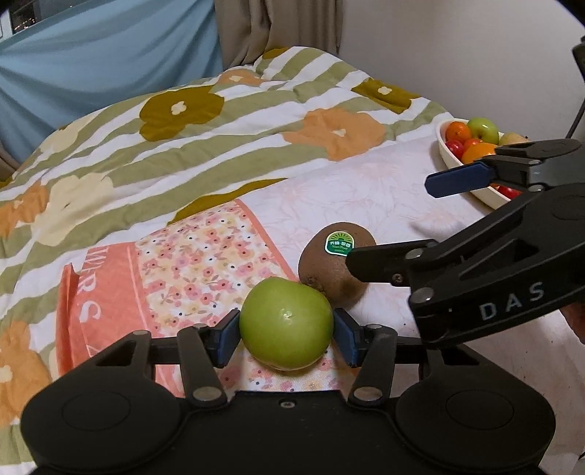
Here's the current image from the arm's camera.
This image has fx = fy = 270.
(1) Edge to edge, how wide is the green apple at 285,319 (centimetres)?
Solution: roughly 4.7 cm
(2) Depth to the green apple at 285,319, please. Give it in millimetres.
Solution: roughly 124 mm
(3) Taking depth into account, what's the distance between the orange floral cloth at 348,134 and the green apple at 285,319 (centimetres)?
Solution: roughly 62.4 cm
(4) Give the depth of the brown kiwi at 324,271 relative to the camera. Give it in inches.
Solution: roughly 6.4 in
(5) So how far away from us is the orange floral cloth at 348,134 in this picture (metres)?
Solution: roughly 0.630 m
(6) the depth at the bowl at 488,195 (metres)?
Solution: roughly 0.221 m
